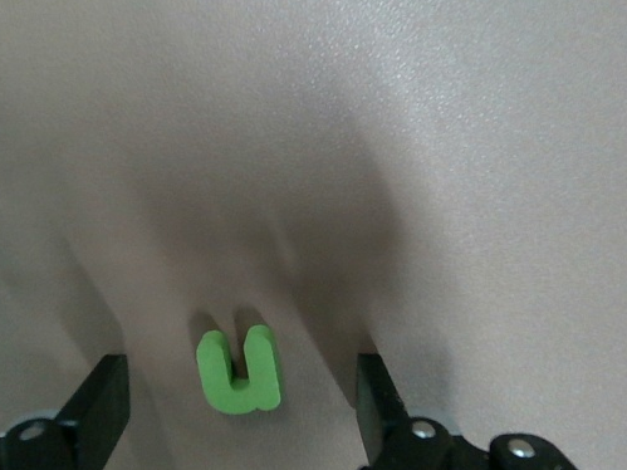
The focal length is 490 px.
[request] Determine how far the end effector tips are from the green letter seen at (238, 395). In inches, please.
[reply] 0.6 inches
